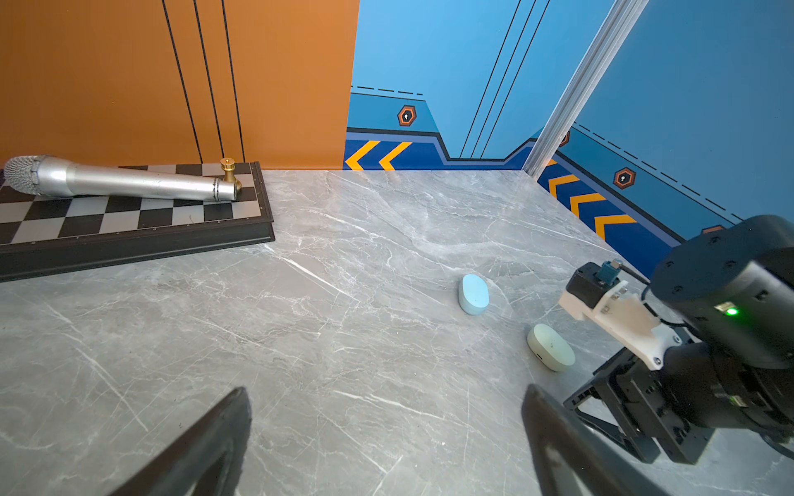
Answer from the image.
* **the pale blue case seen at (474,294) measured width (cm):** 4.7
